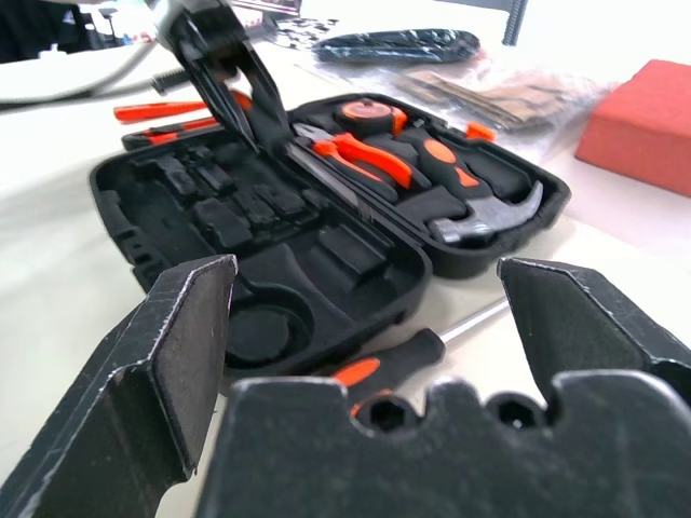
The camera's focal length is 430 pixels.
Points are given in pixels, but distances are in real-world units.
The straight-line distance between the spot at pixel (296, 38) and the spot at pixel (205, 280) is 71 cm.
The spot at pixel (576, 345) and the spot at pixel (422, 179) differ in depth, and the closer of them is the spot at pixel (576, 345).
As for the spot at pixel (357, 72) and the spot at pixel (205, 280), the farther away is the spot at pixel (357, 72).
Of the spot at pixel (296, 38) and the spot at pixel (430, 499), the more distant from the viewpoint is the spot at pixel (296, 38).
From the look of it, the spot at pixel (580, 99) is 49 cm from the camera.
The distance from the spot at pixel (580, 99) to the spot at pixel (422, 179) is 31 cm.
